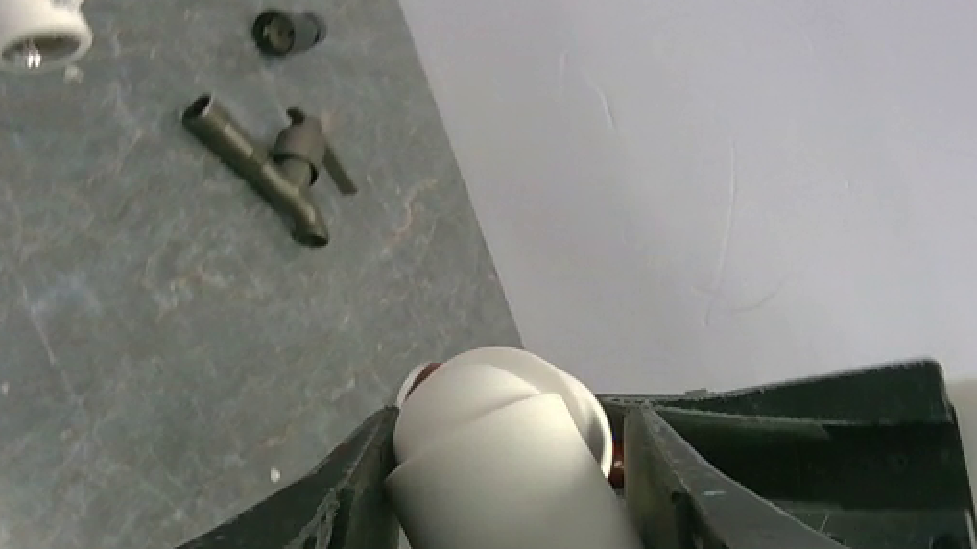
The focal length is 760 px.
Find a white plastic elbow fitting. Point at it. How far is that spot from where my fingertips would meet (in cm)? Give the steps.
Where the fingertips would meet: pixel (519, 428), depth ≈ 14.9 cm
White plastic elbow fitting: pixel (519, 528), depth ≈ 11.9 cm
Forward = object depth - fingertip depth = 11.9 - 14.9 = -3.0 cm
Right of the fingertips ≈ 0.0 cm
Down from the fingertips ≈ 1.2 cm
Total distance = sqrt(forward^2 + right^2 + down^2) = sqrt((-3.0)^2 + 0.0^2 + 1.2^2) = 3.2 cm
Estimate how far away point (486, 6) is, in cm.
81.8
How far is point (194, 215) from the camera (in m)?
0.373
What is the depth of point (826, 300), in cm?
76.9
